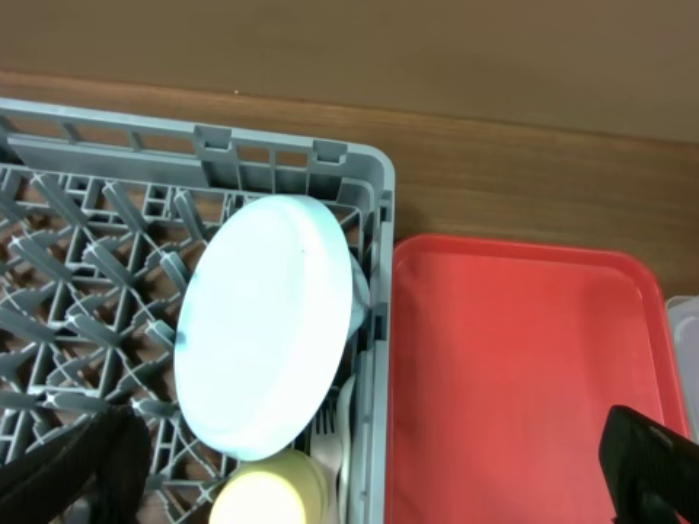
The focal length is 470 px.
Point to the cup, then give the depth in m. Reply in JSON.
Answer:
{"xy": [271, 492], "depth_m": 0.284}

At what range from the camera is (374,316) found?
35.2 cm

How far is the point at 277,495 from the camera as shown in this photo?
0.284 m

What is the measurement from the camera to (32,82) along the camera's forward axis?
506 millimetres

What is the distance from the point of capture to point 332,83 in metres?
0.509

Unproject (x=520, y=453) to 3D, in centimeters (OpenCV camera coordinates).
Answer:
(15.5, 17.3, 41.7)

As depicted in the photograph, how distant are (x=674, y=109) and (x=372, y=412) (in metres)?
0.492

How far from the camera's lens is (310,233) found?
0.960 feet

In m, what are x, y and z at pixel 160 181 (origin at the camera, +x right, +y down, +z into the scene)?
(-0.180, -0.077, 0.460)

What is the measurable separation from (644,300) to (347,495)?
0.365m

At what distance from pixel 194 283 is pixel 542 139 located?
1.391 ft

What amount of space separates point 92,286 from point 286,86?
0.279 meters

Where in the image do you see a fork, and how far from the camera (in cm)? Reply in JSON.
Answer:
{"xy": [331, 438], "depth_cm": 37.3}

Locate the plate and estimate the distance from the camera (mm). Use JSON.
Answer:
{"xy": [265, 328], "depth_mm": 300}

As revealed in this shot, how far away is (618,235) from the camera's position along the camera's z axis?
513 millimetres

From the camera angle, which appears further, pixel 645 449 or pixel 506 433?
pixel 506 433

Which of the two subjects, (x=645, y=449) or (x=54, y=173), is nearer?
(x=645, y=449)

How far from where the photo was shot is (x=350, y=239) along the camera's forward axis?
0.452 meters

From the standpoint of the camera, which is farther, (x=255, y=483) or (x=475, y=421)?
(x=475, y=421)

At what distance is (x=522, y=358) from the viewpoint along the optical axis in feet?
1.468
